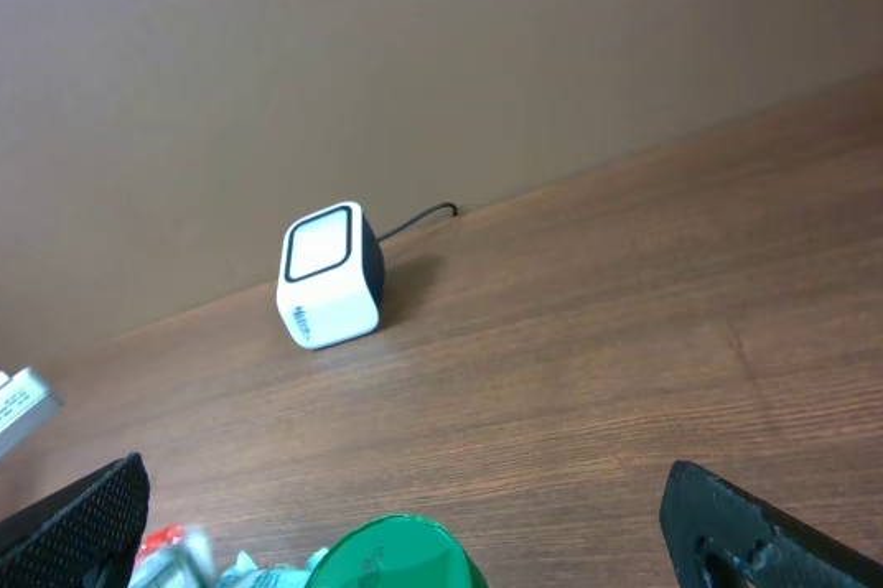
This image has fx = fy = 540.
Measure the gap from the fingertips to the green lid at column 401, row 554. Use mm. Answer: Approximately 109 mm.
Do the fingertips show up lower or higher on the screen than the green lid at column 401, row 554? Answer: Higher.
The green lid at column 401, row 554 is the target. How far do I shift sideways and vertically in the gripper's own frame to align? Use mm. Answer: 2 mm left and 91 mm down.
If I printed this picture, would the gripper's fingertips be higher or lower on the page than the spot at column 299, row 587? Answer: Higher.
